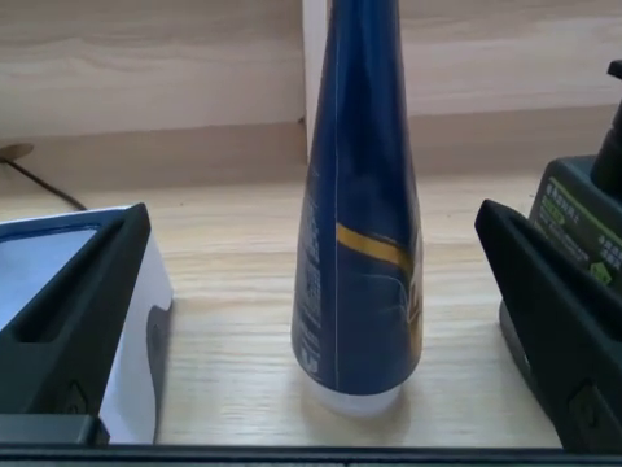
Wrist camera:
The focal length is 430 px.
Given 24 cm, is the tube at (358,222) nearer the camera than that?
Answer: yes
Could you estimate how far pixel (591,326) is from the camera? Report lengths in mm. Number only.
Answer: 81
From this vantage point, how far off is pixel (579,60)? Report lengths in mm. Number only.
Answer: 446
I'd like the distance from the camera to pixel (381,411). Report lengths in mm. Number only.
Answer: 194
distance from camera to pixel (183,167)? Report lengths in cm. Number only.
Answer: 40.0
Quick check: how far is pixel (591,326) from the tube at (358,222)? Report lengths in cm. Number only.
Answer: 5.7
